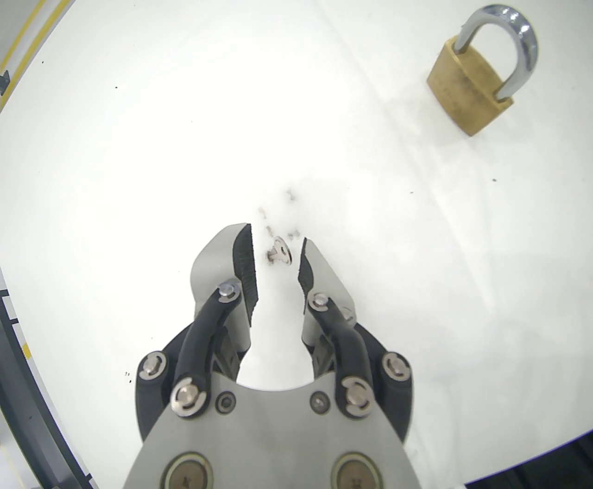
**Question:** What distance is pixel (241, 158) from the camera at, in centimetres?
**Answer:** I'd say 16.6 centimetres.

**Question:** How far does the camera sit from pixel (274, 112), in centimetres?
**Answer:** 15.8 centimetres, roughly.

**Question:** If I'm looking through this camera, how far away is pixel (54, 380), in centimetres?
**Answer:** Estimated at 25.0 centimetres.

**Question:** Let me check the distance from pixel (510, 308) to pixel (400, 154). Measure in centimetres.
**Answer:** Just about 11.5 centimetres.

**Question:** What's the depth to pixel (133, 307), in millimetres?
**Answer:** Approximately 203 millimetres.

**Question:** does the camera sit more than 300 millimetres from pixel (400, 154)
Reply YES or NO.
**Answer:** NO

